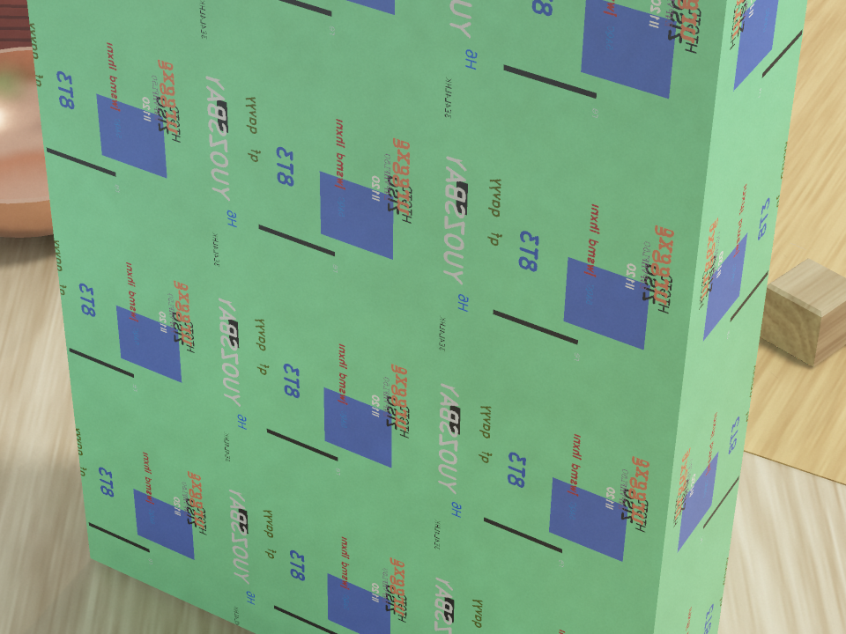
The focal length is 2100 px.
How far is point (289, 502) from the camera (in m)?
0.65
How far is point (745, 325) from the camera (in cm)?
57.6
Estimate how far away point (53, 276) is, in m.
0.86
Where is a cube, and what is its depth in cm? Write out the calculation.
Position in the image: (806, 313)
Endpoints: (786, 351), (830, 269)
Span in the image = sqrt((830 - 786)^2 + (351 - 269)^2) = 93 px
Real span ≈ 3.6 cm
Distance = focal length * real span / span in the image = 2100 * 3.6 / 93 = 81.3 cm
